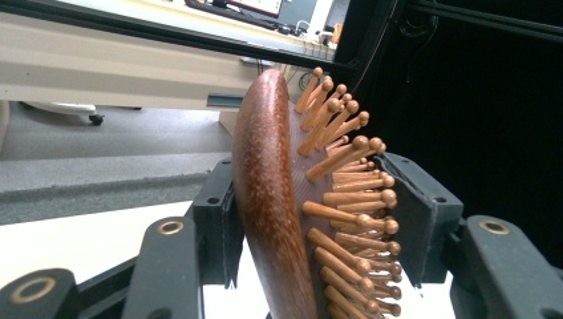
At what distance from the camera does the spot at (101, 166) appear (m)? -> 1.303 metres or so.
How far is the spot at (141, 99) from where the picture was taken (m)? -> Looks like 1.220 metres.
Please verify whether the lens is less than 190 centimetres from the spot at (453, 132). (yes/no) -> Yes.
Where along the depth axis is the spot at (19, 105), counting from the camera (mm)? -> About 1525 millimetres from the camera.
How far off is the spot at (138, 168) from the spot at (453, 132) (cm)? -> I'd say 141.8 centimetres.
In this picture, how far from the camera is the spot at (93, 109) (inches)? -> I'd estimate 61.9 inches.
